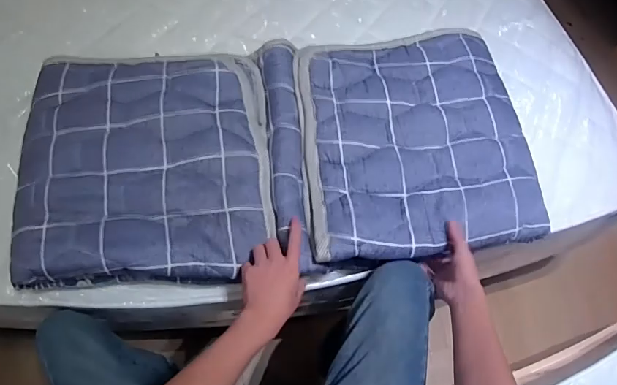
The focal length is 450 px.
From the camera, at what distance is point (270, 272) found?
58.2cm

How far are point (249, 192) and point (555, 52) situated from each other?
835 mm

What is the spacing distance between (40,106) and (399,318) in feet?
2.186

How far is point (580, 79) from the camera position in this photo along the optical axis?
93.3cm

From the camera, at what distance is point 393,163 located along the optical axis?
2.309ft

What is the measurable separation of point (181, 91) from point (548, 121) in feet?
2.449

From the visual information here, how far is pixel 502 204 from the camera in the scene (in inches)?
26.71

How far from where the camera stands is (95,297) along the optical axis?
62.3cm

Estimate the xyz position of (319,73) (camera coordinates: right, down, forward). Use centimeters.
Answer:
(2.0, -20.4, 75.9)

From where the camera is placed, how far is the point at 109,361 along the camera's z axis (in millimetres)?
565

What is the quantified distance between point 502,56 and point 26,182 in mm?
982

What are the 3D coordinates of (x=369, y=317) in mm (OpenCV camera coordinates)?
(85, 172, 593)

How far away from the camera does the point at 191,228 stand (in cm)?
63.5

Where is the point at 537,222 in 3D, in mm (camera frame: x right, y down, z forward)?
(383, 65, 683)

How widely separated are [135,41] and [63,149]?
0.994 feet

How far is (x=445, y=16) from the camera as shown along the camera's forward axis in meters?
0.970

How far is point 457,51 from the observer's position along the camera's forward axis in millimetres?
794

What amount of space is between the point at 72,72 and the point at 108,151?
0.176m
